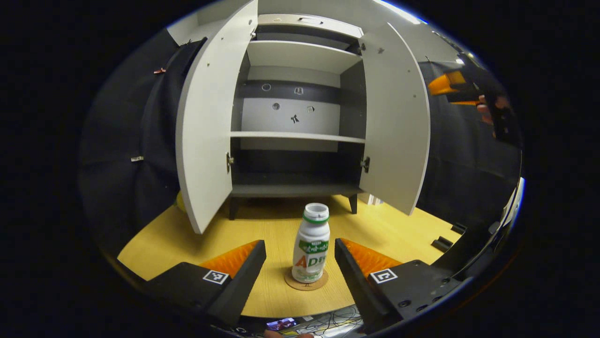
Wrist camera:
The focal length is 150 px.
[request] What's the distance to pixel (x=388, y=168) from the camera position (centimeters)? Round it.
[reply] It's roughly 38 centimeters from the lens.
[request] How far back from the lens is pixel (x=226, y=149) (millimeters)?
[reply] The depth is 387 millimeters.
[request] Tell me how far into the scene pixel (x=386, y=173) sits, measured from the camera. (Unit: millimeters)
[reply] That's 392 millimeters.
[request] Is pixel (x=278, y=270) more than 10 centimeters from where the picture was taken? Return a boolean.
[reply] true
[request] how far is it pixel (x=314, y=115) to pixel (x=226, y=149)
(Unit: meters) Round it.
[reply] Straight line: 0.50 meters.
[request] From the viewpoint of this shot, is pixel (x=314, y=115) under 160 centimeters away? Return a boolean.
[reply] true
